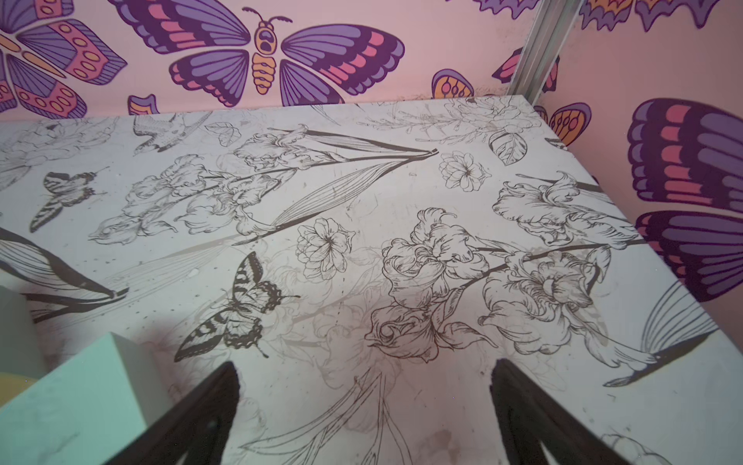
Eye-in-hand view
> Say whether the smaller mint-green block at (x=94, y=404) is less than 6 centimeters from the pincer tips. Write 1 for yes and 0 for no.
0
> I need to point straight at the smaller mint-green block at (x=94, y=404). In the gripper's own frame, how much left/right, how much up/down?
left: 14.4 centimeters and down: 5.2 centimeters
